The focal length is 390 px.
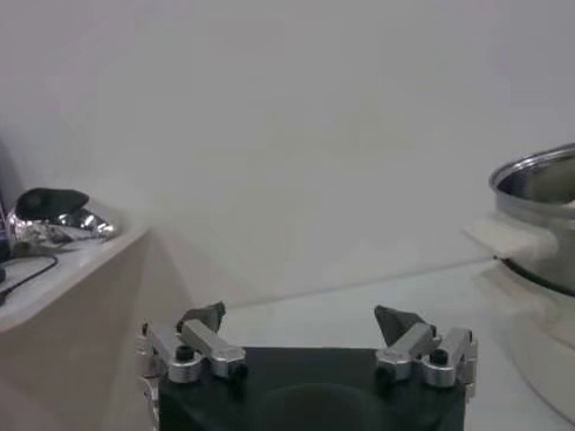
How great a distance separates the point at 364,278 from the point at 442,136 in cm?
28.2

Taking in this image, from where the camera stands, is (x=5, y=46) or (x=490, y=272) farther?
(x=5, y=46)

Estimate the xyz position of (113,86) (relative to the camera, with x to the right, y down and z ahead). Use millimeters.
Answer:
(-304, -225, 668)

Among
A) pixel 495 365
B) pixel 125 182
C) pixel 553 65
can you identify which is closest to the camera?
pixel 495 365

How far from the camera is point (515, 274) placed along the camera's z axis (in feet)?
1.18

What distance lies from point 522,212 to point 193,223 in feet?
1.77

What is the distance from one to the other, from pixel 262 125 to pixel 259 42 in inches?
5.22

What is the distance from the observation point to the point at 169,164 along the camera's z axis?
693 millimetres

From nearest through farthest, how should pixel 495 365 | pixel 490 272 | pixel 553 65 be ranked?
pixel 490 272, pixel 495 365, pixel 553 65

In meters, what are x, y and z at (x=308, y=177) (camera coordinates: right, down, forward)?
(0.037, -0.067, 0.677)

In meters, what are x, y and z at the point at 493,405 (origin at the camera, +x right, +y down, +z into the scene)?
(0.221, 0.204, 0.409)

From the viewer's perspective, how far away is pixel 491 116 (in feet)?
2.05

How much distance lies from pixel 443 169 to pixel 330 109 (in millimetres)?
216

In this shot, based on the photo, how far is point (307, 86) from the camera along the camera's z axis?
63.9 cm

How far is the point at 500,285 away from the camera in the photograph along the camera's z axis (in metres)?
0.37

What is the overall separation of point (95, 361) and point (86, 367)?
2.9 centimetres

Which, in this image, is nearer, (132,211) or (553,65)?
(553,65)

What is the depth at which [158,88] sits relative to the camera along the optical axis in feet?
2.17

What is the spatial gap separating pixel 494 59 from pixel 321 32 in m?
0.28

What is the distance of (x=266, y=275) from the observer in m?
0.73

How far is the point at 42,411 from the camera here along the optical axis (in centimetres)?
86.1

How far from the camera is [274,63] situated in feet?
2.08

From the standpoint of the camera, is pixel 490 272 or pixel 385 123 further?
pixel 385 123
